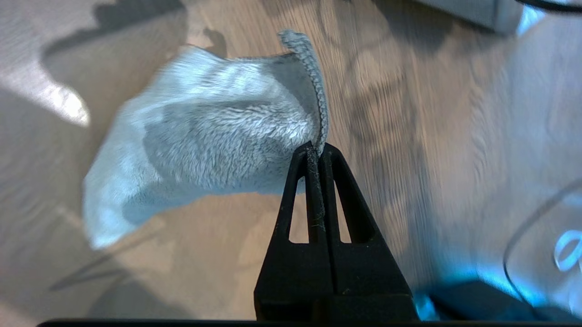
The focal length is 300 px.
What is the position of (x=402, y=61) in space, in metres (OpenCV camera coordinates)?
(0.149, -0.144, 0.400)

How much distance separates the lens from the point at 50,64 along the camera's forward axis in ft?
0.78

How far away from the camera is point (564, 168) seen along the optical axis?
2.460 feet

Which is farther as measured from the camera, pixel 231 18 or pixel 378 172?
pixel 378 172

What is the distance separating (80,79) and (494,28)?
0.56m

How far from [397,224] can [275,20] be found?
1.295 feet

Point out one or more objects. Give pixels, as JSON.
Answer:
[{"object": "cloth", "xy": [205, 136]}]

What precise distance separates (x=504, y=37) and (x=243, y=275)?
559 mm

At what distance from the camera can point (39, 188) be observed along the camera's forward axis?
0.860 ft

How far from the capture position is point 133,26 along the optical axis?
0.844ft

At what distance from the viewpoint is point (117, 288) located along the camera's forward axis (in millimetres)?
330

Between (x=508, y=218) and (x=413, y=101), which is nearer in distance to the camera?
(x=413, y=101)

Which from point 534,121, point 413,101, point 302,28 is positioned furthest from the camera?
point 534,121

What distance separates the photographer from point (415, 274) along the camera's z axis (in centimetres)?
61.2

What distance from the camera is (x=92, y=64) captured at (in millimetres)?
252

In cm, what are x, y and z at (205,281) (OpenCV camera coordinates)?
(-11.3, 14.9, 38.6)

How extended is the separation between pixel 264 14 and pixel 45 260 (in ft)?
1.07

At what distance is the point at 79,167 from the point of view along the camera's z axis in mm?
273
